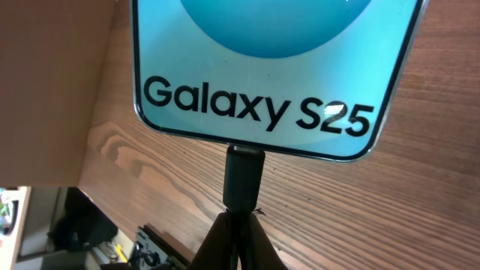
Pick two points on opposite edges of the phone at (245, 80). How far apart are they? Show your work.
Actual span ≈ 6.7 cm
Opposite edges: (134, 80), (397, 80)
Span in the image = 397 − 134 = 263 px
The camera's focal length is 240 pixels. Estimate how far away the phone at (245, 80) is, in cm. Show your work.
Distance from the camera = focal length × actual span / span in the image = 240 × 6.7 / 263 = 6.1 cm
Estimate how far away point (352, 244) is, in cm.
28.0
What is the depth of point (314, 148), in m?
0.065
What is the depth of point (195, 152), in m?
0.456
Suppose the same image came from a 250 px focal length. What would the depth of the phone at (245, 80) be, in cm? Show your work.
Distance from the camera = focal length × actual span / span in the image = 250 × 6.7 / 263 = 6.4 cm
